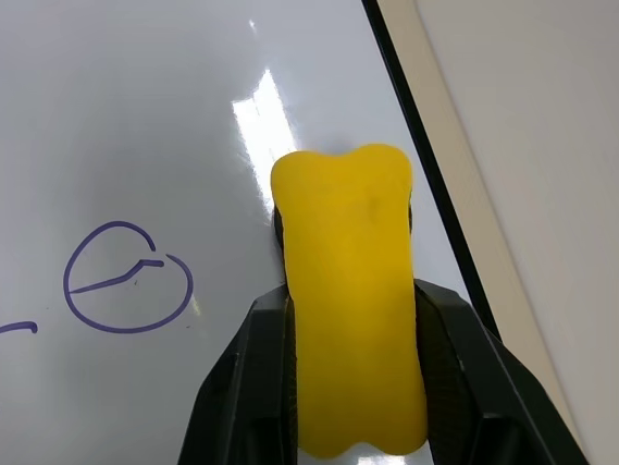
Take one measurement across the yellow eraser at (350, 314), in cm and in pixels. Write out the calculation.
Physical size ≈ 6.2 cm
Endpoints: (339, 155), (359, 443)
Apparent size = √((359 - 339)² + (443 - 155)²) = 289 px
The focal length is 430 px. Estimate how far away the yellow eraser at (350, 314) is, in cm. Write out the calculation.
Depth = focal length · physical size / apparent size = 430 · 6.2 / 289 = 9.2 cm
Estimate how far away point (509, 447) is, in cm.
6.3
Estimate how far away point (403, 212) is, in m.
0.095
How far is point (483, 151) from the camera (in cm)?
13.5
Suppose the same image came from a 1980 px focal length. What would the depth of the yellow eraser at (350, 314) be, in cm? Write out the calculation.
Depth = focal length · physical size / apparent size = 1980 · 6.2 / 289 = 42.5 cm
